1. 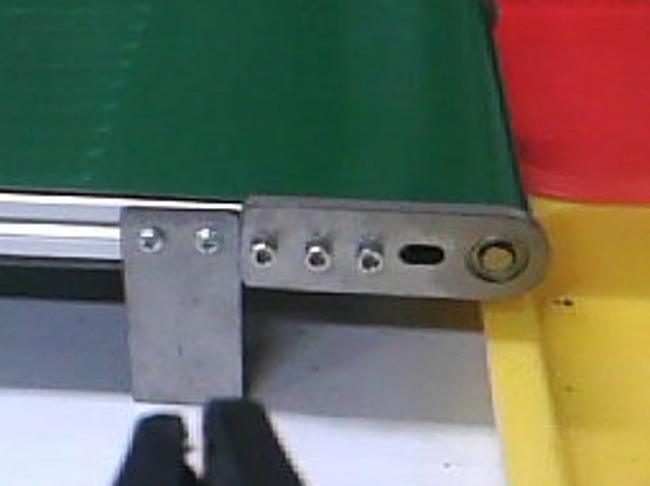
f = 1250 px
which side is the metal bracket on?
left
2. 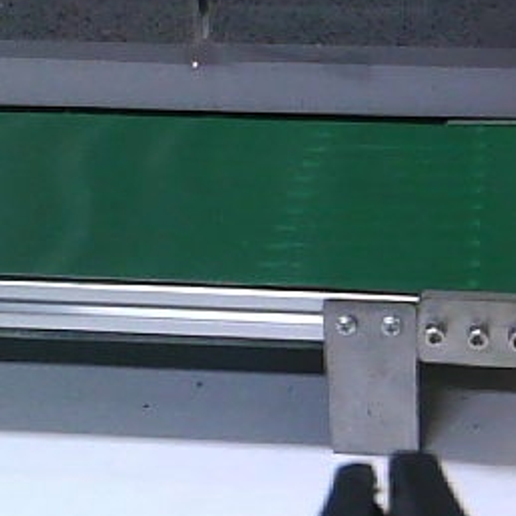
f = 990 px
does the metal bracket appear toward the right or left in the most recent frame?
right
